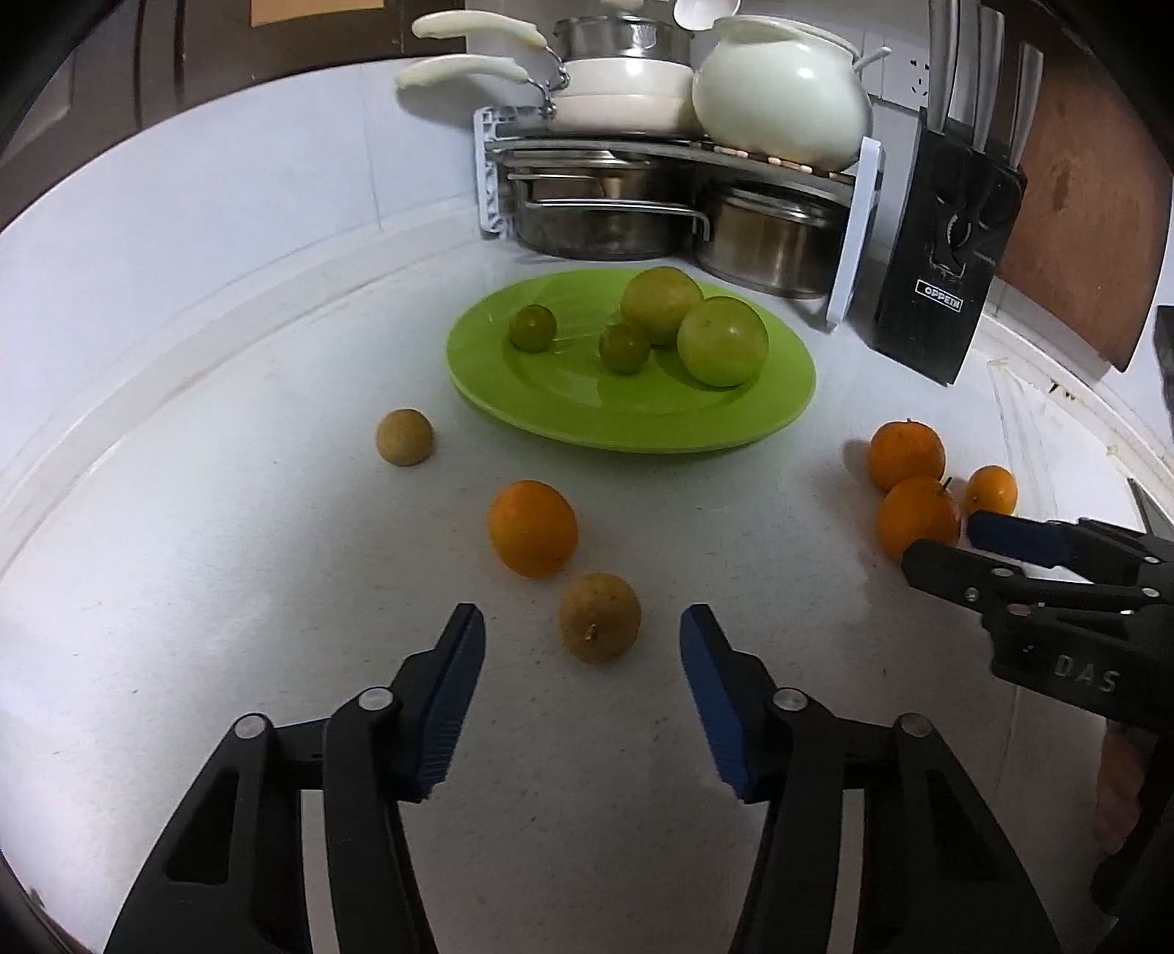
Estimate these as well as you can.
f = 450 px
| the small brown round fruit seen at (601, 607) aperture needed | 2.5 cm |
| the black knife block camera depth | 24.1 cm |
